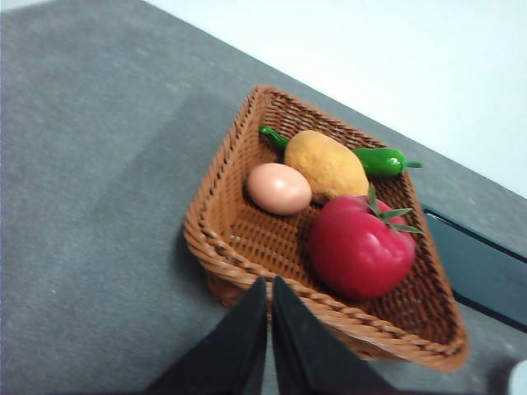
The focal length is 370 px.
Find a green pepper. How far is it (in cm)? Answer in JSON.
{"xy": [381, 162], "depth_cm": 40.2}
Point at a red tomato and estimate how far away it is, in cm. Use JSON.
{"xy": [361, 258], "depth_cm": 25.6}
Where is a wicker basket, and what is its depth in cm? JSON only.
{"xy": [242, 243], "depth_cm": 29.2}
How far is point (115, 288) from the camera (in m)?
0.228
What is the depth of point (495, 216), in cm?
65.5
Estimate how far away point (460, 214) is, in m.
0.584
